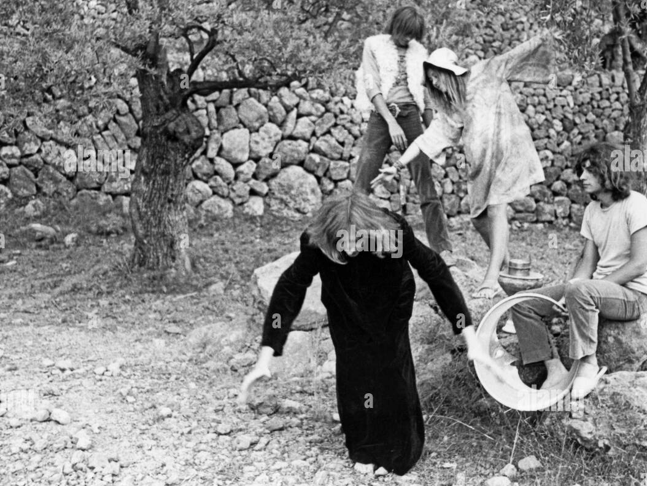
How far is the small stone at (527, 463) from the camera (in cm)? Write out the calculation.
Edge pixels: (517, 468), (539, 461)
Physical size: about 13.2 cm
Size in pixels = sqrt((539 - 517)^2 + (468 - 461)^2) = 23 px
Focal length: about 820 px
Distance from the camera = focal length * physical size / size in pixels = 820 * 13.2 / 23 = 470.6 cm
